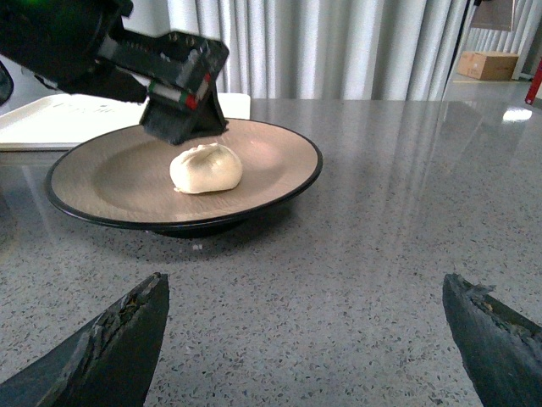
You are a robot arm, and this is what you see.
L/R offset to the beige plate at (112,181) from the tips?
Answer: 14.4 cm to the left.
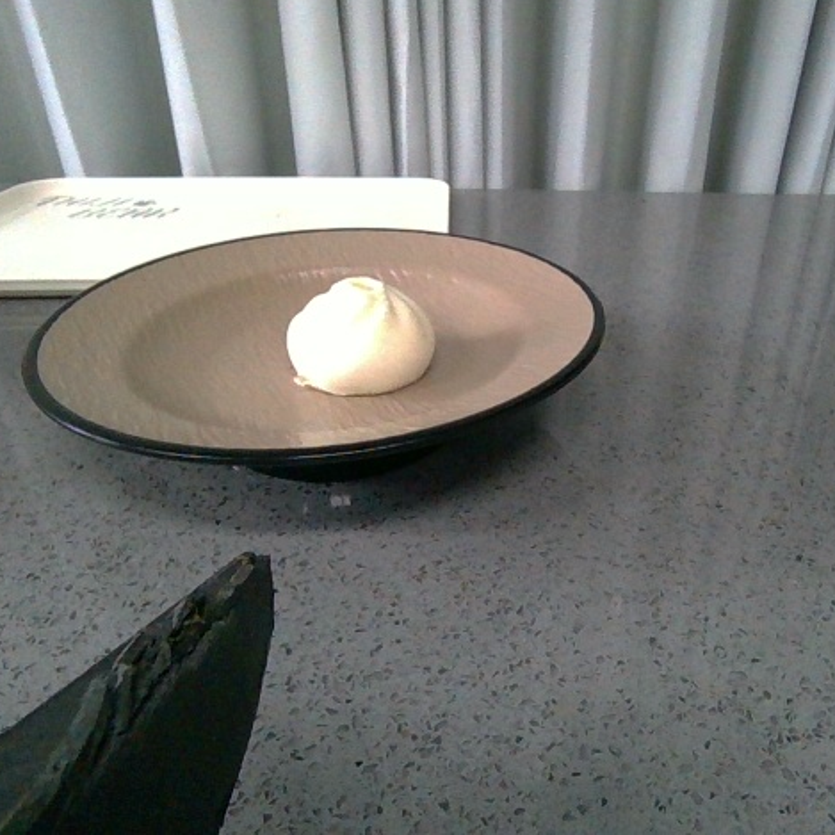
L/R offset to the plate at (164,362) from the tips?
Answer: 14.1 cm to the left.
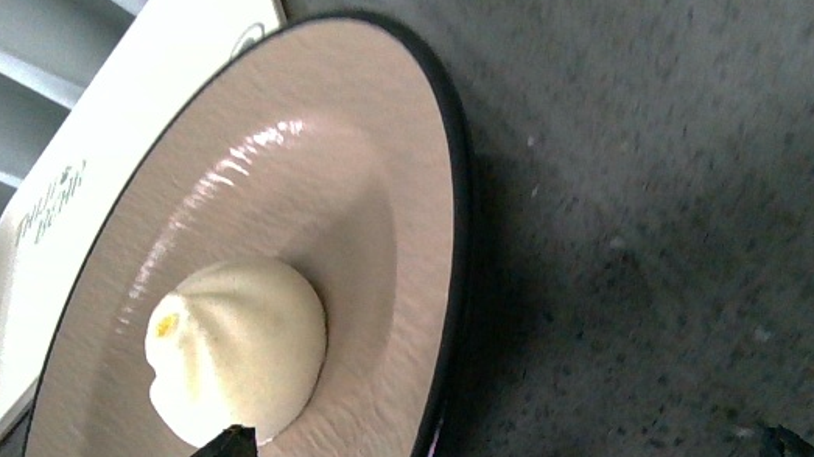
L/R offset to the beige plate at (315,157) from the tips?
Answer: 5.0 cm to the left.
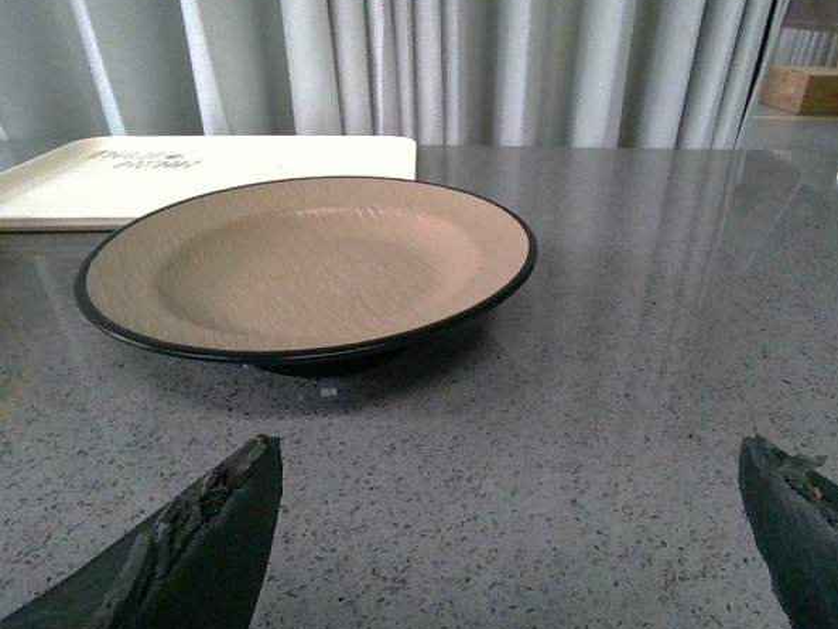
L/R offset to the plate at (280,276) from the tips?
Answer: 10.5 cm to the left.
